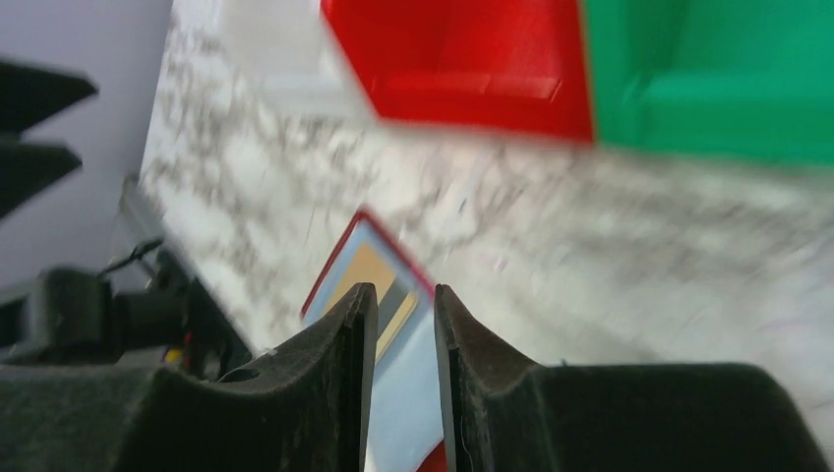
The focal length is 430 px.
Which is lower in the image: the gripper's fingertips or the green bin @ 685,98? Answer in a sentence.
The gripper's fingertips are lower in the image.
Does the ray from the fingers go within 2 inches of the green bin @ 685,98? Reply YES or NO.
NO
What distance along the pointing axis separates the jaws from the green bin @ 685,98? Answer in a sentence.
The forward distance from the fingertips along the approach axis to the green bin @ 685,98 is 3.2 centimetres.
